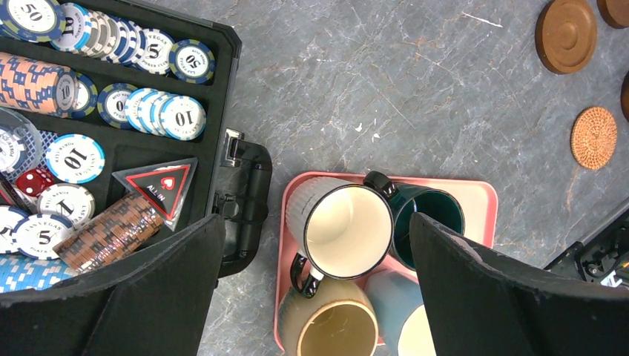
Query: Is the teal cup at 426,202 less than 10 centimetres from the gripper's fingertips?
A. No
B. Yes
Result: A
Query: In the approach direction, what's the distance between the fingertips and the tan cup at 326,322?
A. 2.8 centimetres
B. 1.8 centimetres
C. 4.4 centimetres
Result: A
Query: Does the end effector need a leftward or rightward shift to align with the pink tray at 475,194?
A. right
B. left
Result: A
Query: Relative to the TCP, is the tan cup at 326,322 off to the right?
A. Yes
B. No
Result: A
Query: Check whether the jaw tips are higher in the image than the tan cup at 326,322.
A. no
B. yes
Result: B
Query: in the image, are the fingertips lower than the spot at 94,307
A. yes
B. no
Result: B
